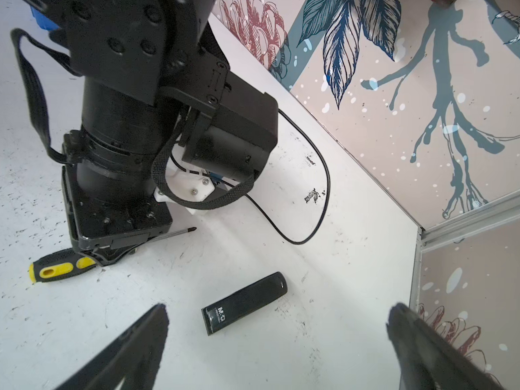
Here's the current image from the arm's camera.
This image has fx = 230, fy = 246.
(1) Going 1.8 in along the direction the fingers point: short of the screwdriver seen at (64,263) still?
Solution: Yes.
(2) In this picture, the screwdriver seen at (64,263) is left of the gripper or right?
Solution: I'd say left.
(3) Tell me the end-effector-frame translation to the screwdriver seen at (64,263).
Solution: Go 8.3 in to the left, 2.8 in down and 4.0 in forward.
